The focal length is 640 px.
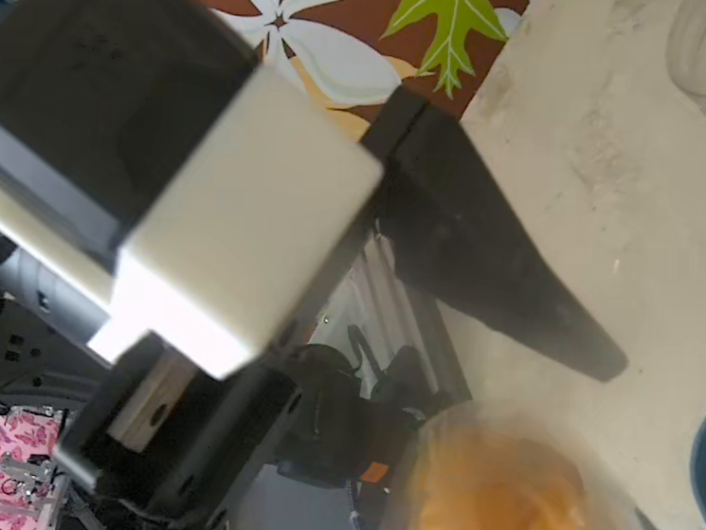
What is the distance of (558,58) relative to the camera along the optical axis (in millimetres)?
546

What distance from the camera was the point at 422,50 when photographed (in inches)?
26.55

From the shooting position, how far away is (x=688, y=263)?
36.5 centimetres

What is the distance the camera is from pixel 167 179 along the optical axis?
77 millimetres

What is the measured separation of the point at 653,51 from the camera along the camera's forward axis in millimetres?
451

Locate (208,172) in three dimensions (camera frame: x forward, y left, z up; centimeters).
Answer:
(7.9, 1.8, 1.0)

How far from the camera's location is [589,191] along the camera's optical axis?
0.46 meters

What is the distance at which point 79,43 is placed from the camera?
7.8 cm

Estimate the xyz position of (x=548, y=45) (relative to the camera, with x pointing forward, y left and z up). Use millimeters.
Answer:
(562, -160, 164)

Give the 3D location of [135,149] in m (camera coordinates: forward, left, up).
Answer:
(0.077, 0.026, 0.012)

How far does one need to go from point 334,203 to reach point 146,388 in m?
0.09

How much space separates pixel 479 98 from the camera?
0.64m

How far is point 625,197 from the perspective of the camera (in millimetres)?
425
